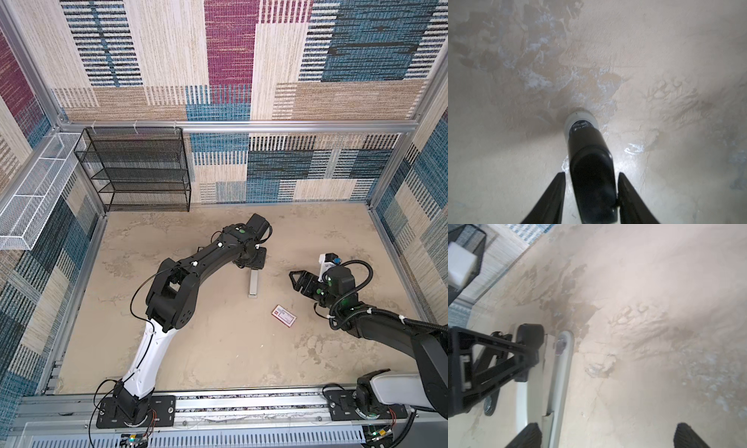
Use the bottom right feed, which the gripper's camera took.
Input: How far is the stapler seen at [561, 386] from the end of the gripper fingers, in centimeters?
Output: 15.1cm
